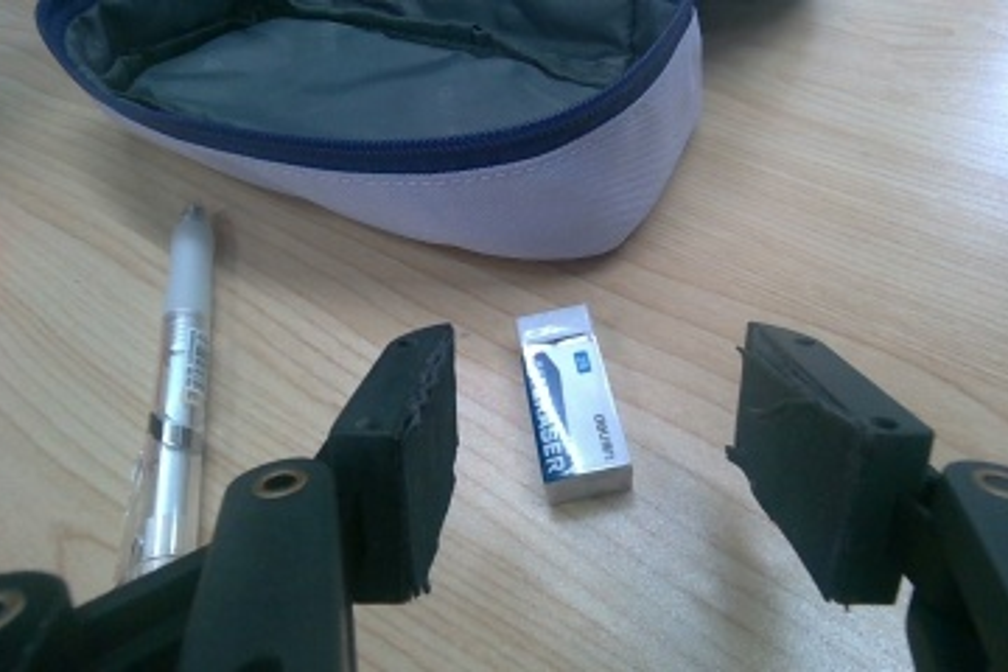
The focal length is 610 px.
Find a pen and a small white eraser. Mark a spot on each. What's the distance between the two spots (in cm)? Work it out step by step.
Pen: pixel (180, 393), depth: about 14.4 cm
Small white eraser: pixel (572, 401), depth: about 12.8 cm
Gap in the image plane: about 9.3 cm
Depth gap = 14.4 - 12.8 = 1.6 cm
Distance = sqrt(gap in the image plane^2 + depth gap^2) = sqrt(9.3^2 + 1.6^2) = 9.4 cm
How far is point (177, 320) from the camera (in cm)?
15.9
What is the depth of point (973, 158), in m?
0.174
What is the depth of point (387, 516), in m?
0.070
